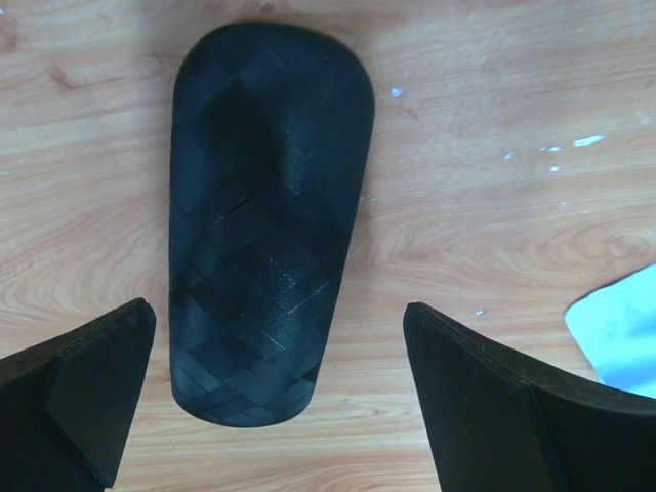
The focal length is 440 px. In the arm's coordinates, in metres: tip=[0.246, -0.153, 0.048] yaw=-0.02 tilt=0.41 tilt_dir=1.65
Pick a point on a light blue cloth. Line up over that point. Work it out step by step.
Light blue cloth: at (637, 323)
Spot straight below the gripper: (277, 299)
Error right in the image: about 0.154 m
Error up in the image: about -0.027 m
Image right, in the arm's axes = (cos(yaw), sin(yaw)) = (cos(-0.02), sin(-0.02)) = (1.000, -0.020)
Image up, in the arm's axes = (-sin(yaw), cos(yaw)) = (0.020, 1.000)
Move = error right * image right + error up * image up = 0.154 * (1.000, -0.020) + (-0.027) * (0.020, 1.000) = (0.153, -0.030) m
New position = tip + move = (0.246, -0.153) + (0.153, -0.030) = (0.399, -0.183) m
Length of the move = sqrt(0.153^2 + (-0.030)^2) = 0.156 m
Already lined up (within 0.02 m)? 0.156 >= 0.02, so no
